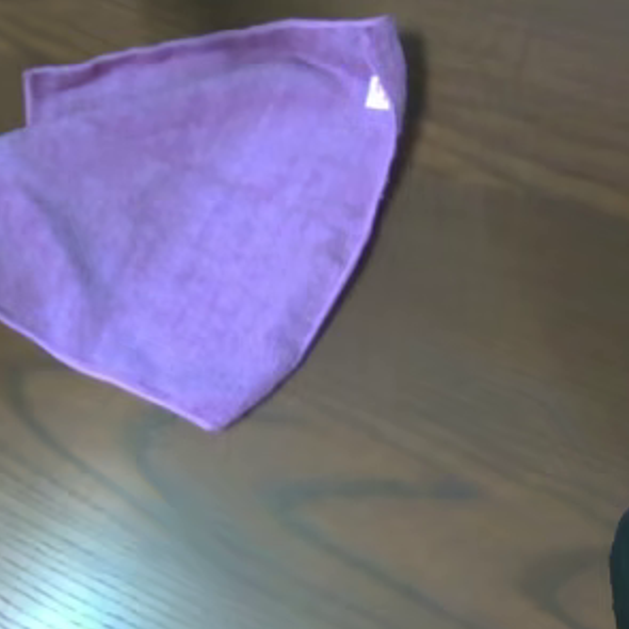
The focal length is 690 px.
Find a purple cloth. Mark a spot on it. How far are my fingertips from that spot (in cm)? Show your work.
Where the fingertips would meet: pixel (265, 562), depth ≈ 9.5 cm
Purple cloth: pixel (148, 227), depth ≈ 45.7 cm
Forward = object depth - fingertip depth = 45.7 - 9.5 = 36.2 cm
Right of the fingertips ≈ -7.8 cm
Down from the fingertips ≈ -8.8 cm
Straight-line distance = √(forward² + right² + down²) = √(36.2² + (-7.8)² + (-8.8)²) = 38.1 cm
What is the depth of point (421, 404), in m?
0.39
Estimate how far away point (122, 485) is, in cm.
40.6
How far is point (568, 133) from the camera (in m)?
0.43
